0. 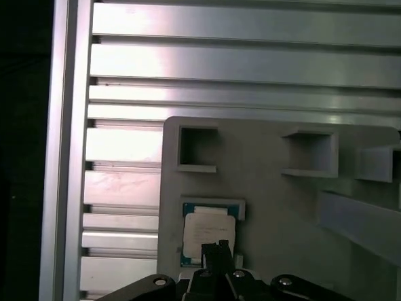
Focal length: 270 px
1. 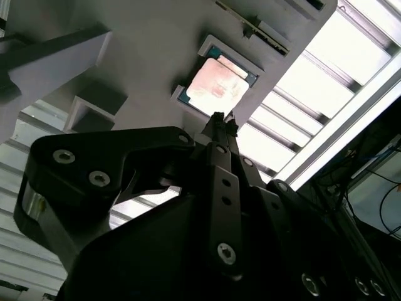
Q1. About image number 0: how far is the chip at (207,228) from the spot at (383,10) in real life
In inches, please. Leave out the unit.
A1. 10.4

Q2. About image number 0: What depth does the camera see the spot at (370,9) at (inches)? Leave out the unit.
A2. 10.0

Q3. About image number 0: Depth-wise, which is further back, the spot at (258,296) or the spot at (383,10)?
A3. spot at (383,10)

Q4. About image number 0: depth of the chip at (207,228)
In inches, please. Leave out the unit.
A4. 9.0

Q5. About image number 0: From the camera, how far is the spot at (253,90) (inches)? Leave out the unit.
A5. 10.0

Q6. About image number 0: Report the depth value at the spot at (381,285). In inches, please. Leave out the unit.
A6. 9.6

